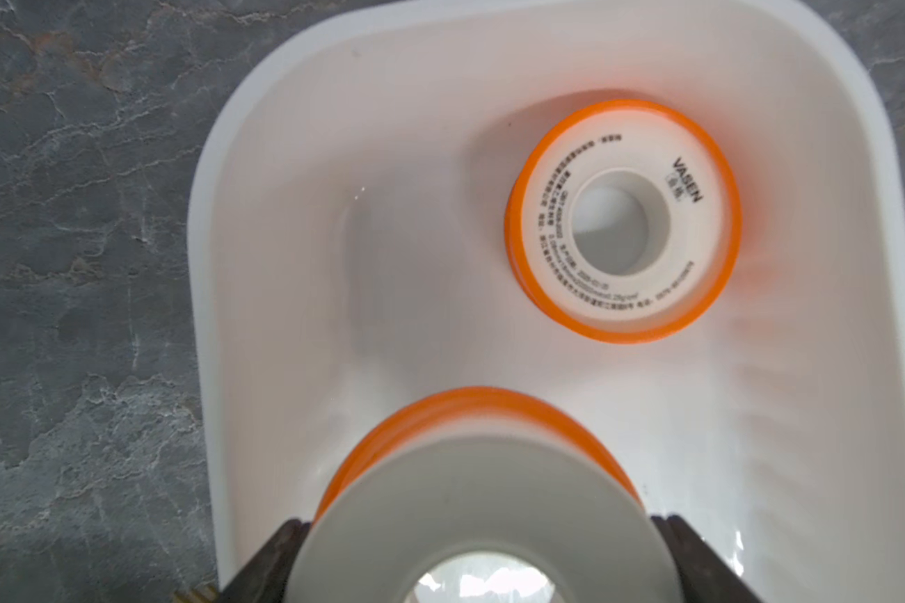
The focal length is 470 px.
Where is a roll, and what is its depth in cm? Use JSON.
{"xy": [620, 229], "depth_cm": 15.9}
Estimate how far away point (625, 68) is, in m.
0.133
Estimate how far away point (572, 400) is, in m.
0.165
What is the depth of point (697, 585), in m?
0.066
